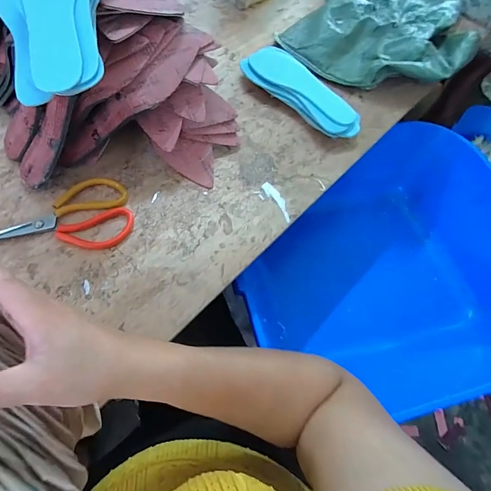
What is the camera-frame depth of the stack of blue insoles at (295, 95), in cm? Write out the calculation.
Edge pixels: (251, 54), (358, 133)
Actual size across the view ≈ 23.9 cm
Size in the image = √((358 − 251)² + (133 − 54)²) = 133 px
Focal length ≈ 330 px
Distance from the camera = focal length × actual size / size in the image = 330 × 23.9 / 133 = 59.3 cm
